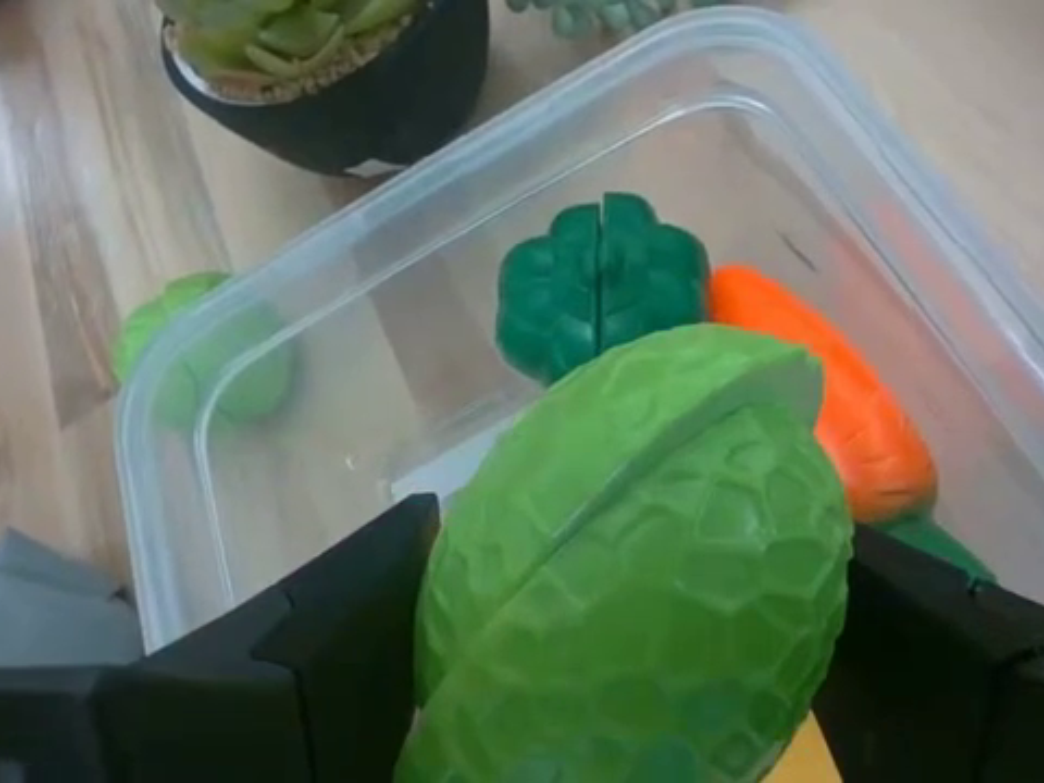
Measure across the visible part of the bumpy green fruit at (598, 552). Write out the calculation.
Real size ≈ 4.5 cm
Opposite edges: (431, 552), (851, 552)
Apparent size = 851 − 431 = 420 px
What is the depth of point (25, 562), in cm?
21.4
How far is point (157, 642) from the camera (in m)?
0.139
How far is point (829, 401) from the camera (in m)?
0.143
